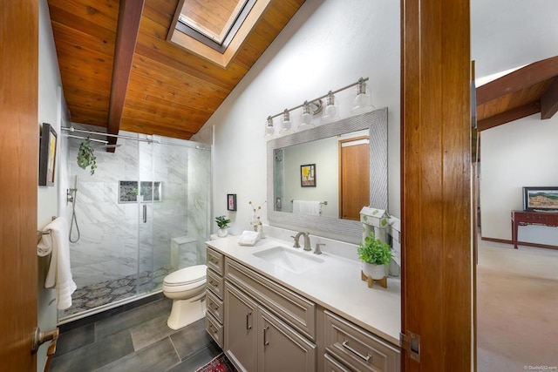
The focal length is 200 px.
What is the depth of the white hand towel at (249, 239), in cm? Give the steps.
Endpoints: (238, 239), (259, 239)
Actual span ≈ 18.6 cm
Apparent span = 259 − 238 = 21 px
Depth = focal length × actual span / apparent span = 200 × 18.6 / 21 = 177.1 cm
